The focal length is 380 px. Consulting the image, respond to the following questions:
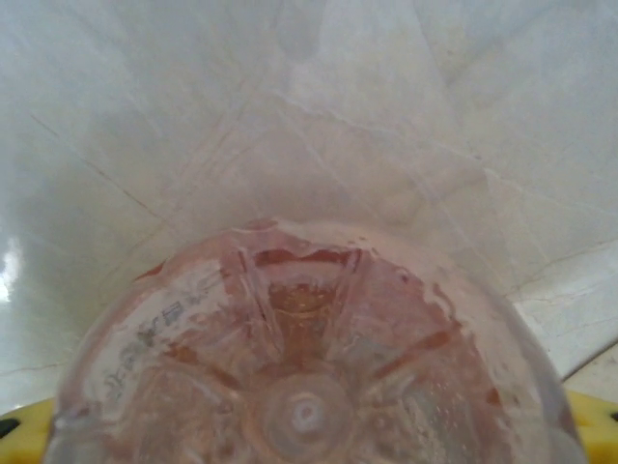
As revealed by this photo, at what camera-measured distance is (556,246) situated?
0.091 meters

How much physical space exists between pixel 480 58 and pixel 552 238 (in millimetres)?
49

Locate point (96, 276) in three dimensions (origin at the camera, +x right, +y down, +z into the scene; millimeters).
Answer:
(-41, 9, 74)

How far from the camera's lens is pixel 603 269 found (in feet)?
0.322

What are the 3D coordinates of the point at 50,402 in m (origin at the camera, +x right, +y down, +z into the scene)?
(-0.046, 0.031, 0.069)

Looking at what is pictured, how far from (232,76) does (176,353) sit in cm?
4.7

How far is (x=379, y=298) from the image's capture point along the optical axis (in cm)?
6.9

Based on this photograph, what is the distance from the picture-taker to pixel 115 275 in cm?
7.4

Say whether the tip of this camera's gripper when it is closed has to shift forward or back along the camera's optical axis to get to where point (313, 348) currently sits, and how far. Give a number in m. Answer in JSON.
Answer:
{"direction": "back", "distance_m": 0.026}

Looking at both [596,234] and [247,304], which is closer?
[247,304]

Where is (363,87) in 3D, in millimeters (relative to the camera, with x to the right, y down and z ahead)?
(10, -24, 63)

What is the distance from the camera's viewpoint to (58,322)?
0.078 meters

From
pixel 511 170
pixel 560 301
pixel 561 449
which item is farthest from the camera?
pixel 560 301

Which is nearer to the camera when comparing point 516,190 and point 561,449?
point 561,449

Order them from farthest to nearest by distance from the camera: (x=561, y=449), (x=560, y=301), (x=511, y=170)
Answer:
1. (x=560, y=301)
2. (x=511, y=170)
3. (x=561, y=449)

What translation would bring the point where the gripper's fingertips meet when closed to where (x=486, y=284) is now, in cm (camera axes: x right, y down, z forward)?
(4.3, -2.2, 0.0)

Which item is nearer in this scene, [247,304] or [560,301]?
[247,304]

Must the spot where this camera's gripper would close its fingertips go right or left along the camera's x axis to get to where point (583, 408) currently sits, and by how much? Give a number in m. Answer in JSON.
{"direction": "right", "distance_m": 0.046}

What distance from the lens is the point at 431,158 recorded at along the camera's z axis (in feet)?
0.237

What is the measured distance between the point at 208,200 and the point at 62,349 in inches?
1.91

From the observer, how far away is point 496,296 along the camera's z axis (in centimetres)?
9.6

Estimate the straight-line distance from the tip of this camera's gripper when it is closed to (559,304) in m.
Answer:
0.071

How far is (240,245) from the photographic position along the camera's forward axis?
0.070 metres

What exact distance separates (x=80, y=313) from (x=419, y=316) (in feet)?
0.221

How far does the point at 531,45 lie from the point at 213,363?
7.7 cm

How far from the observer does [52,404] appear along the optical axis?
0.067 m

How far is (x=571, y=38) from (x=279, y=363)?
0.075 m
